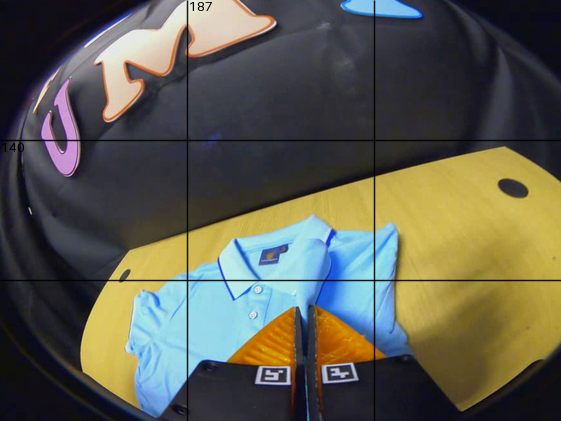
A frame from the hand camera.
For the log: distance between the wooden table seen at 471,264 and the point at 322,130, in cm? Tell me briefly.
Best guess: 28.0 centimeters.

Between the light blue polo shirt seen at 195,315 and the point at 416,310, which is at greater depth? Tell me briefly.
The light blue polo shirt seen at 195,315.

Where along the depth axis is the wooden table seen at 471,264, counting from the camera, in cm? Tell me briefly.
12.4 centimeters, roughly.

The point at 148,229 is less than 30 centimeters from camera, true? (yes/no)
No

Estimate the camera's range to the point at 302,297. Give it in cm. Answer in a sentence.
That's 14.5 centimeters.

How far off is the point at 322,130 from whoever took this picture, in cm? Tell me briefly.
Maybe 28.3 centimeters.

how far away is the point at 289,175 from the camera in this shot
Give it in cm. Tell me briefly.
Roughly 33.7 centimeters.

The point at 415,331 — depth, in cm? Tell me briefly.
Estimated at 10.9 centimeters.

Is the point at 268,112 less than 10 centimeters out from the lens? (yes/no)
No

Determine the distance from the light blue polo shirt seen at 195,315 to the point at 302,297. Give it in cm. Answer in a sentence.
My estimate is 15.9 centimeters.

